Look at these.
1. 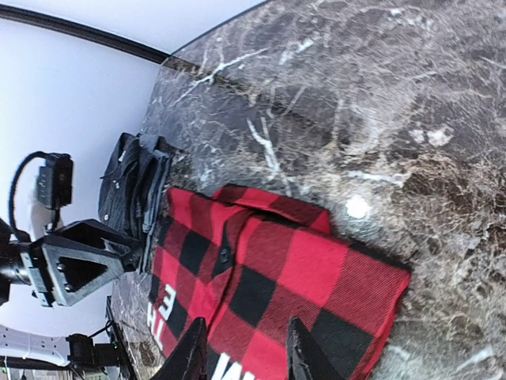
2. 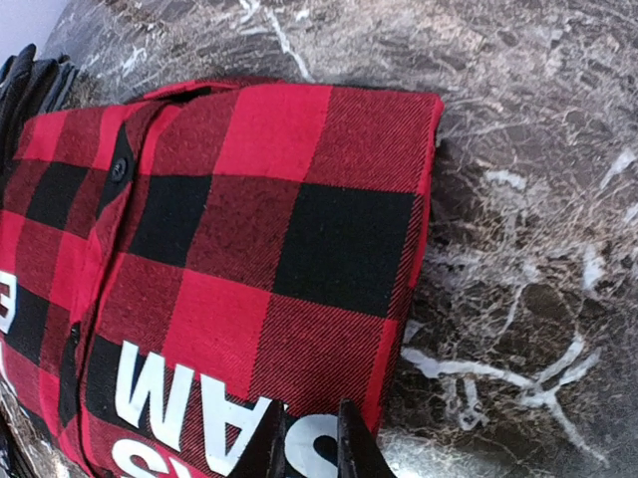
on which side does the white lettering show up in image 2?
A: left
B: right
A

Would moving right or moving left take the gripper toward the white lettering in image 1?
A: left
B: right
A

